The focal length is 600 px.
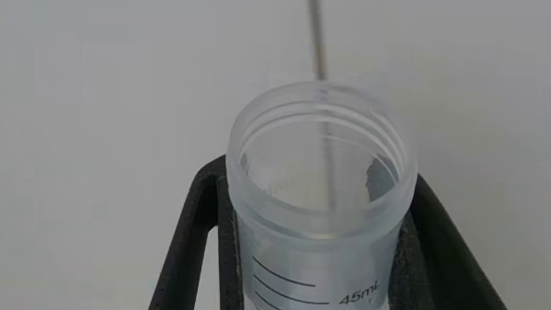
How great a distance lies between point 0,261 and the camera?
31.3 centimetres

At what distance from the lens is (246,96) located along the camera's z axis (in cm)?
28.2

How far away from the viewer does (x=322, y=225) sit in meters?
0.098

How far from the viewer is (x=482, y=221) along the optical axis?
0.350m

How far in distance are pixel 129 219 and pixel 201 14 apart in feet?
0.384

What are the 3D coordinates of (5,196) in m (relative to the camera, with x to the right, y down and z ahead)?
(-0.135, 0.021, 0.291)

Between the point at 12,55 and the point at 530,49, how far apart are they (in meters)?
0.239

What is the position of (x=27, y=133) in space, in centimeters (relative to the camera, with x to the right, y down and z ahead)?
(-11.6, -1.0, 27.5)

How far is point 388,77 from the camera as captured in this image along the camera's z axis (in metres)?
0.288

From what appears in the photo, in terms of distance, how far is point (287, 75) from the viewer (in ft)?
0.918

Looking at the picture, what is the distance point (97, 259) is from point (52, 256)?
0.94 inches

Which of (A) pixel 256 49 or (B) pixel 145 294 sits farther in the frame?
(B) pixel 145 294

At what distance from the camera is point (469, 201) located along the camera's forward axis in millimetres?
341

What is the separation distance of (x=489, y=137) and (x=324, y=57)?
10.6 centimetres

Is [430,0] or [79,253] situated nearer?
[430,0]

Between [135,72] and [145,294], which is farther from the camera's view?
[145,294]

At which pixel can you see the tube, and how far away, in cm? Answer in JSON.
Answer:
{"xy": [315, 298], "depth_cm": 10.7}

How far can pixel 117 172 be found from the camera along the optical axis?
29.4 cm
